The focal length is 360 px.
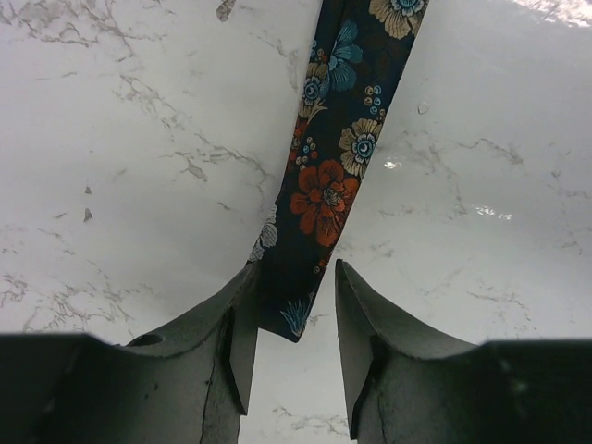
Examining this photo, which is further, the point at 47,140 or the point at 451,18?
the point at 47,140

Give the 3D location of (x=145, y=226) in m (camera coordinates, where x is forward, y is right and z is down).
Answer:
(0.191, -0.082, 0.001)

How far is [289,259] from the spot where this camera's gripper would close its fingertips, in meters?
0.005

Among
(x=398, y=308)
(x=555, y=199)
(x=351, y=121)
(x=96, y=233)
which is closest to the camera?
(x=398, y=308)

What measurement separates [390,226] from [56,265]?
0.187 meters

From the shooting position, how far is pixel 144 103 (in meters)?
0.169

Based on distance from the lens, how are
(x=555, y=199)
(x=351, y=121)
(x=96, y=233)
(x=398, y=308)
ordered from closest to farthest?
1. (x=398, y=308)
2. (x=351, y=121)
3. (x=555, y=199)
4. (x=96, y=233)

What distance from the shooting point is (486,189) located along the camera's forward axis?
0.164m

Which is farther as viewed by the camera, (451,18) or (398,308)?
(451,18)

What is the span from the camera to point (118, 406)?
0.040m

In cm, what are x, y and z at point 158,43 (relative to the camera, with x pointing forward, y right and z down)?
(16.0, -6.3, -8.0)

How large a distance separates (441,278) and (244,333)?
11.9cm

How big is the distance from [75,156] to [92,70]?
4.4 cm

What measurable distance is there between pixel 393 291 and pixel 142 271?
0.136m

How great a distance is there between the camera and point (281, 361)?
21.0cm

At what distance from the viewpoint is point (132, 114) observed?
0.172 meters

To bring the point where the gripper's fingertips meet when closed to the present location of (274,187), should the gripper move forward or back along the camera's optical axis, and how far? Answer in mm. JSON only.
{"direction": "forward", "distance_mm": 26}

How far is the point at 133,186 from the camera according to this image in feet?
0.603

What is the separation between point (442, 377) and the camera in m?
0.044

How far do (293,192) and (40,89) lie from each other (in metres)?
0.136

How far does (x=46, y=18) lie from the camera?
162 mm

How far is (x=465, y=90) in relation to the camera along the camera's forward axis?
152 mm

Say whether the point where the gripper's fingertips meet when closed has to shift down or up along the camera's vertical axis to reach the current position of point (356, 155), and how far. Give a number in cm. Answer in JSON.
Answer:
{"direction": "up", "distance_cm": 4.5}

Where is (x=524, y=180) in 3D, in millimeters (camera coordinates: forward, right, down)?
(161, 100, -19)

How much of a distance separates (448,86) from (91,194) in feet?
0.593

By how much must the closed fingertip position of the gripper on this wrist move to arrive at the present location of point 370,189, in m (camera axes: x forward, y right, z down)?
(0.021, 0.034, -0.035)
